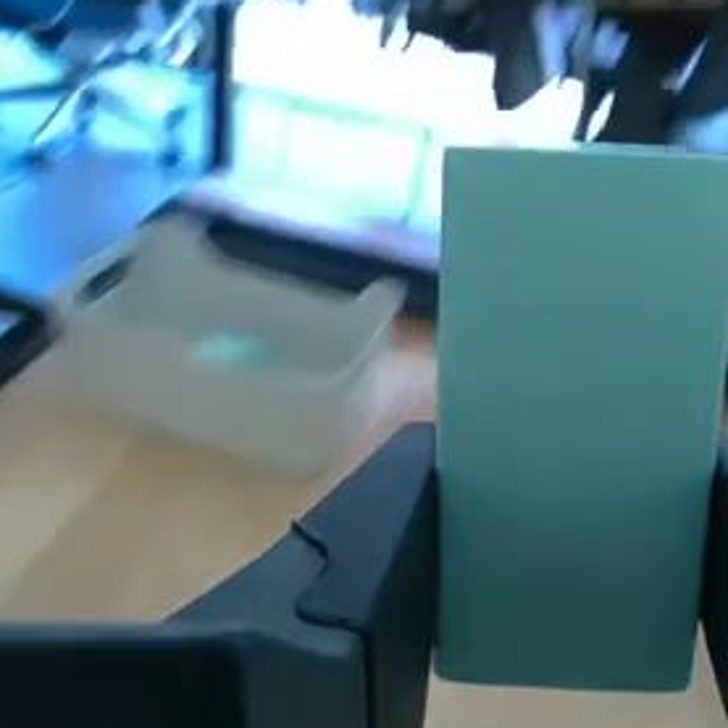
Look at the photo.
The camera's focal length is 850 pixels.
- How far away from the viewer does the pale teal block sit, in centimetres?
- 8.9 centimetres
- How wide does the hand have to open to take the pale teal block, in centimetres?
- 3.0 centimetres
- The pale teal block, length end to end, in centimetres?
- 6.0 centimetres
